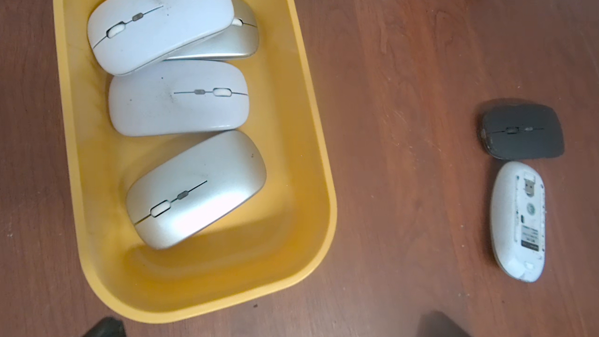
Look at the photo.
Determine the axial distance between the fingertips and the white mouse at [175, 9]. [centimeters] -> Roughly 19.0 cm.
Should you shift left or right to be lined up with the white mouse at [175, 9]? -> Pretty sure it's left.
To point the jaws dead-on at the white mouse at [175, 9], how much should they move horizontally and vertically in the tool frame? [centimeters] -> Shift 7.5 cm left and 6.7 cm up.
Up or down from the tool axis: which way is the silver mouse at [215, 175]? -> You'd move down.
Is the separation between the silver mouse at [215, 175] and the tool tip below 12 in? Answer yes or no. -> yes
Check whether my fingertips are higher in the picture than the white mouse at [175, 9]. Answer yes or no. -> No.
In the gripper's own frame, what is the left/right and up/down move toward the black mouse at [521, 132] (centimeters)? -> Shift 27.2 cm right and 5.7 cm down.
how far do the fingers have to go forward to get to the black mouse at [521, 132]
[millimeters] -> 254 mm from the fingertips.
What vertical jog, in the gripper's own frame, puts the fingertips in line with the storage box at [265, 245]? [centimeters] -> It's 10.5 cm down.
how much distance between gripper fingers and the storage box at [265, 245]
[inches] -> Estimated at 7.0 in.
